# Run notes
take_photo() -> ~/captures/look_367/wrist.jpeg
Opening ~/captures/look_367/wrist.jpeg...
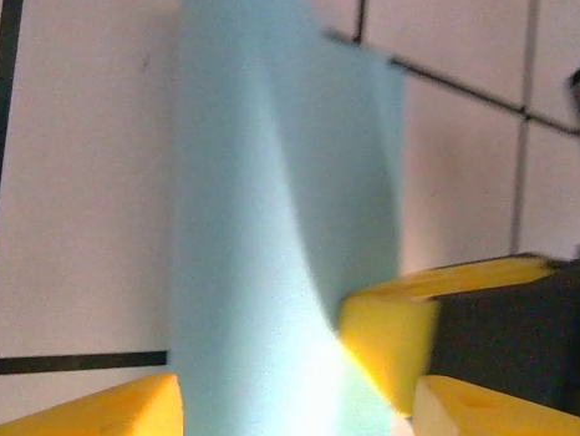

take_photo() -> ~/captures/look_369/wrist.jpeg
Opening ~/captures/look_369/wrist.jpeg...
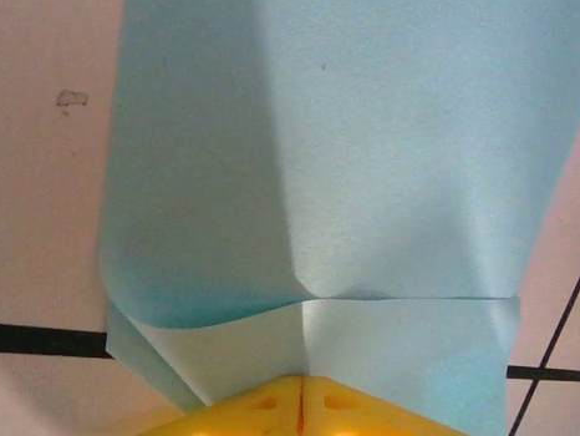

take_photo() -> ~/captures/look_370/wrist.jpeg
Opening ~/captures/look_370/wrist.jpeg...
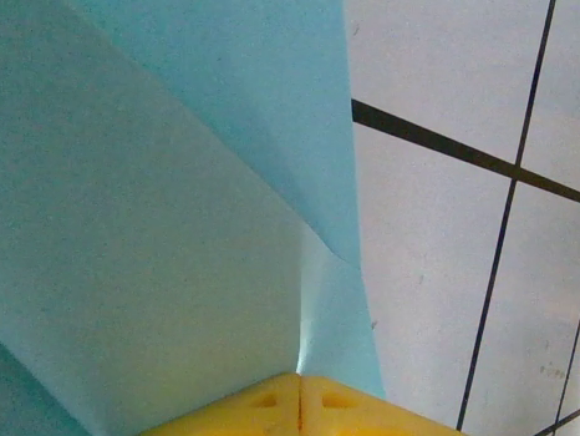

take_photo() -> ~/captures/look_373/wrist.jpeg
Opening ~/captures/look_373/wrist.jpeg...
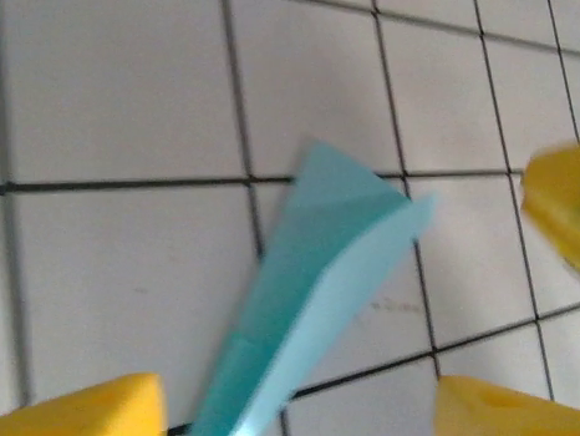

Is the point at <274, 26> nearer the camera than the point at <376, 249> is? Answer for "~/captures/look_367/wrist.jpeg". yes
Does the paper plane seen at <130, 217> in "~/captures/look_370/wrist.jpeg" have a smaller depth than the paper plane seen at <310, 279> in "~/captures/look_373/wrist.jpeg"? yes
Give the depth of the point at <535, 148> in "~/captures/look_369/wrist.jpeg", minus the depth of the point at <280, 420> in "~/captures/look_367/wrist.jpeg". -4.0 cm
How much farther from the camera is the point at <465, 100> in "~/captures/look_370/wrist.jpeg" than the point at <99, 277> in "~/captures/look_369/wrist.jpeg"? 5.3 cm
